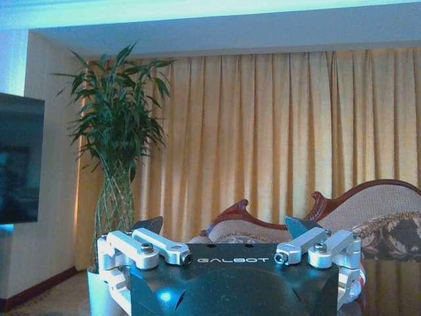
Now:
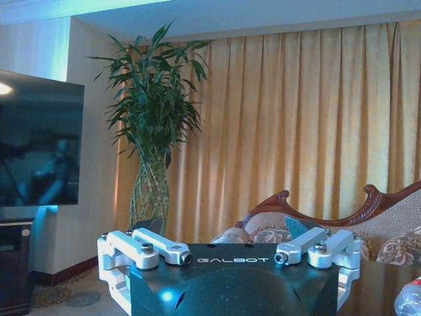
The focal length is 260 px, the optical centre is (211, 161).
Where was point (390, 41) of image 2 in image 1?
[329, 66]
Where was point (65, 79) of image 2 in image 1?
[22, 95]
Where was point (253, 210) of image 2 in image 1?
[216, 219]
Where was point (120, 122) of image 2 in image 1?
[83, 137]
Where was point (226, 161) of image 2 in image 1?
[189, 173]
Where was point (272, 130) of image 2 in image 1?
[231, 143]
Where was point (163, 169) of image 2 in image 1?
[128, 183]
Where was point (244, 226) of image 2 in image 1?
[208, 235]
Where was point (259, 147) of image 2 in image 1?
[220, 159]
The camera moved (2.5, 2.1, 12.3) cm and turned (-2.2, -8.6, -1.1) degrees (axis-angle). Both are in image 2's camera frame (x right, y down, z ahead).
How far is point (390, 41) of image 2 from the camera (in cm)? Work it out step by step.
In image 1: (329, 66)
Lens distortion: small
With the camera's turn undone = (329, 66) rotated by (2.2, 8.6, 1.1) degrees = (384, 49)
Shift in y = 49 - 41 = 8 px, too small to triangulate
Depth by eye ~ 222.1 cm
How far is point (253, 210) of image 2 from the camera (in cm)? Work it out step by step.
In image 1: (216, 219)
Lens distortion: small
With the camera's turn undone = (216, 219) rotated by (2.2, 8.6, 1.1) degrees = (254, 210)
Shift in x = 254 - 253 = 1 px, too small to triangulate
Depth by eye ~ 194.2 cm
